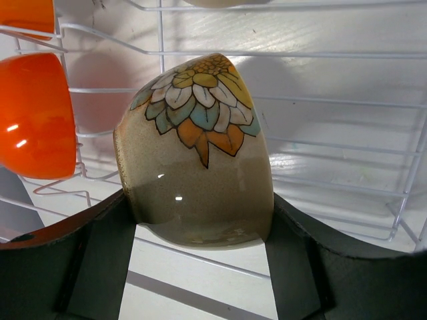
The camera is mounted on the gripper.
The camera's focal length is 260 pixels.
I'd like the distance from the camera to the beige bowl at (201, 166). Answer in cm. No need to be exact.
Looks like 10cm.

